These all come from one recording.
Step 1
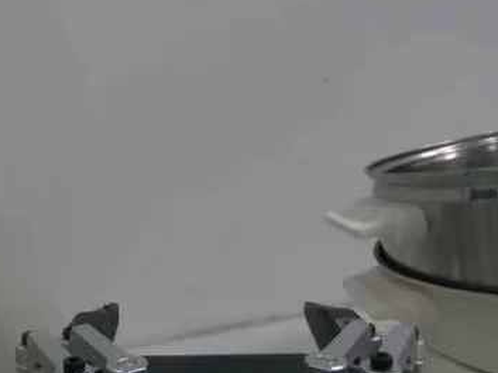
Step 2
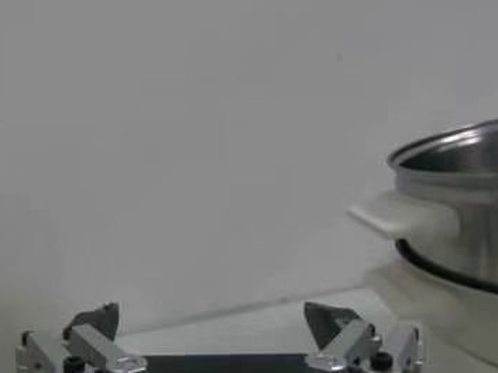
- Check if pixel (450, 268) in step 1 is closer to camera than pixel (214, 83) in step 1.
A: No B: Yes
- B
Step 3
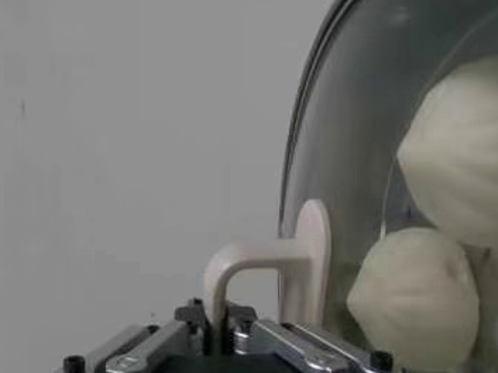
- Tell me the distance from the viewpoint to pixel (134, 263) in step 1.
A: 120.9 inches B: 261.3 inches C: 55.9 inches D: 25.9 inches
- D
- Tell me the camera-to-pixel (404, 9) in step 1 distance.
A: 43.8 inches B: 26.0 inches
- B
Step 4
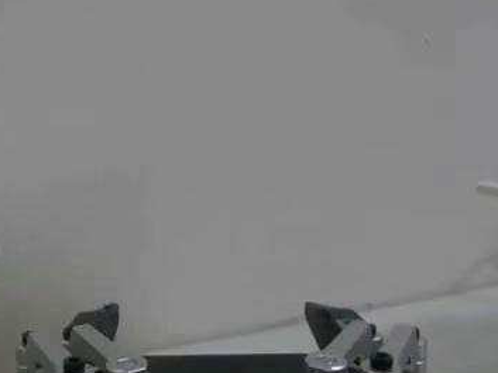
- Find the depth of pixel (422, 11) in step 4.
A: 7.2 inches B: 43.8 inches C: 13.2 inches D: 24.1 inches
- D
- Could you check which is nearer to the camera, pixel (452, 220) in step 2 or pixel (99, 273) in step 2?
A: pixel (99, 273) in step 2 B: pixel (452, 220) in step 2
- B
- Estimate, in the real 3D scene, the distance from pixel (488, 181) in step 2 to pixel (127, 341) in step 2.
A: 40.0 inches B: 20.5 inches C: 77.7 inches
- B
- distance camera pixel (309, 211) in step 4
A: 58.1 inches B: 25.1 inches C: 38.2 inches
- B
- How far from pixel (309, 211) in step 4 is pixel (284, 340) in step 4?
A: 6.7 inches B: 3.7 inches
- A
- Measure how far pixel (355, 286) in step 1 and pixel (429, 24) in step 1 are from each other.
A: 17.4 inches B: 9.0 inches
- A
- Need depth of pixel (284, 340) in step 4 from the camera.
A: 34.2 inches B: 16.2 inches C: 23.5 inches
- C
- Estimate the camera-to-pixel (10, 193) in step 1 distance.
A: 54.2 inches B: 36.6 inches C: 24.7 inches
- C
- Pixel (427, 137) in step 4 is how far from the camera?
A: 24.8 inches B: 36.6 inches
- A
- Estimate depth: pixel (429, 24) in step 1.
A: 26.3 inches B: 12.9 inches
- A
